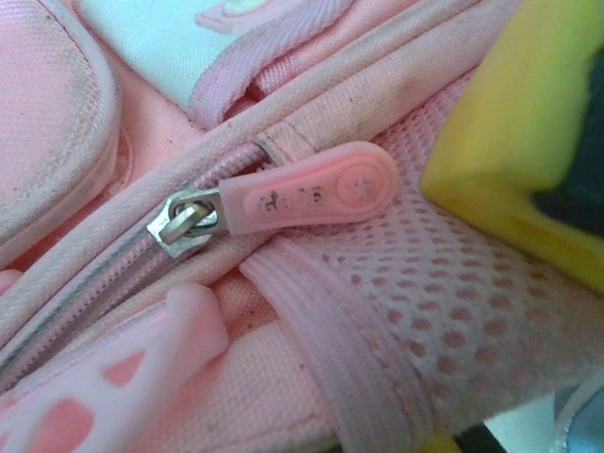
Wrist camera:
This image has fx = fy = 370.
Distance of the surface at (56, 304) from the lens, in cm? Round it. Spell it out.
Nine centimetres
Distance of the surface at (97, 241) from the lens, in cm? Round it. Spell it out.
Nine centimetres
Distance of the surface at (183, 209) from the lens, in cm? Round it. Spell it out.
Nine centimetres
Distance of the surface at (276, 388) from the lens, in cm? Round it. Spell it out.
Seven centimetres
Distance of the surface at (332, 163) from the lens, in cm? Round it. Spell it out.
Nine centimetres
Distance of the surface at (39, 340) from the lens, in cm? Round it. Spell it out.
Nine centimetres
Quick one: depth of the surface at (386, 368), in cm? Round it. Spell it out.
Six centimetres
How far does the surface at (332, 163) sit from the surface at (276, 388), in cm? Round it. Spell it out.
Five centimetres
